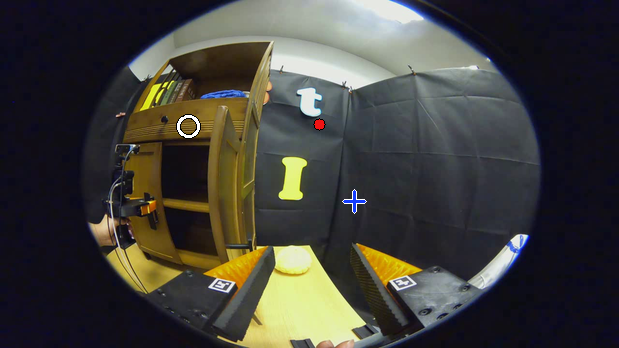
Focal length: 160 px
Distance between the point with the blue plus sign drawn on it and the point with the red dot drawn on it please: 70.2cm.
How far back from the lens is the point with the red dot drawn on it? 110.6cm.
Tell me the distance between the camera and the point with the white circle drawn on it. 33.2cm.
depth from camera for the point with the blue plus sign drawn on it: 105.6cm.
